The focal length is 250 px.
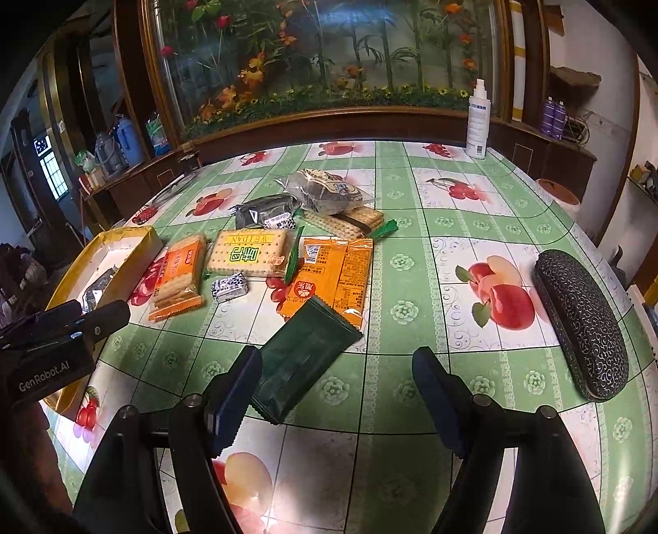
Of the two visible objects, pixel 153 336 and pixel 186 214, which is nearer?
pixel 153 336

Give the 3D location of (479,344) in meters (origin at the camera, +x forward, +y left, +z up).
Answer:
(0.166, -0.109, -0.046)

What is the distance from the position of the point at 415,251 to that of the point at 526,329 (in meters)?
0.132

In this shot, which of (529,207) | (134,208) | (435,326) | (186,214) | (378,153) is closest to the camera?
(435,326)

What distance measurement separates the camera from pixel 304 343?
0.172 m

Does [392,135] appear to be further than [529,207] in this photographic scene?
Yes

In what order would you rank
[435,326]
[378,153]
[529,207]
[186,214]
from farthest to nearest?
1. [378,153]
2. [186,214]
3. [529,207]
4. [435,326]

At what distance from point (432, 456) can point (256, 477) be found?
0.110 metres

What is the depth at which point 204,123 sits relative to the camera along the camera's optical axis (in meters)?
1.049

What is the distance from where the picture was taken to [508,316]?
0.177 m

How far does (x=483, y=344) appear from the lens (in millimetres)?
166

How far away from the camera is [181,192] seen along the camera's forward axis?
46.5cm

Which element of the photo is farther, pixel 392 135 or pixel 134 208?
pixel 134 208

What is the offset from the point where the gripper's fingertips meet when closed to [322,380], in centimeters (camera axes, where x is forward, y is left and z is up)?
(3.6, 1.0, -3.1)

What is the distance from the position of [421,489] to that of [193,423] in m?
0.131

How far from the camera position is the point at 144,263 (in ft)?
0.902

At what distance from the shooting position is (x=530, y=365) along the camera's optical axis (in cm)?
14.4

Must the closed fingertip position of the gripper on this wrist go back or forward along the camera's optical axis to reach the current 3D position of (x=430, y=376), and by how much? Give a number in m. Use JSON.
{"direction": "back", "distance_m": 0.038}

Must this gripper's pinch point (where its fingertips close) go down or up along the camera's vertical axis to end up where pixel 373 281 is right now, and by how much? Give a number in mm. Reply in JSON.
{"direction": "up", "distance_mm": 38}

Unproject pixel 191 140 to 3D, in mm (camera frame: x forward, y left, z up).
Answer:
(1095, 819, 807)

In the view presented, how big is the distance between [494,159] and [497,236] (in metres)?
0.280

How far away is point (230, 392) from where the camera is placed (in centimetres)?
7.8

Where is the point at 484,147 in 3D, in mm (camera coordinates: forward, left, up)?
(398, -304, 277)

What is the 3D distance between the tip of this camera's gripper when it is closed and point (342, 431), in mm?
58

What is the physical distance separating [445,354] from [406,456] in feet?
0.255

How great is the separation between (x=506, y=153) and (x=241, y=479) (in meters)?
1.483

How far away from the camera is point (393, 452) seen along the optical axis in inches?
4.96
